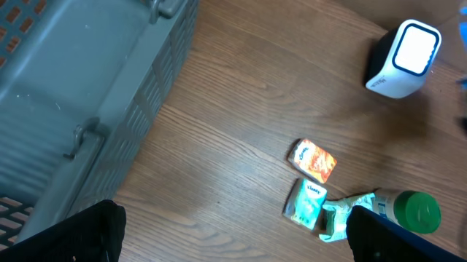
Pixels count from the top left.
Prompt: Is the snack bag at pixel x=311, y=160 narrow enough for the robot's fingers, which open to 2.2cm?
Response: no

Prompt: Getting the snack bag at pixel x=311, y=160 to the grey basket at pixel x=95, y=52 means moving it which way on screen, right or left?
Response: left

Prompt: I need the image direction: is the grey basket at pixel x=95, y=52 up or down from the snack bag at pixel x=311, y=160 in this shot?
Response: up

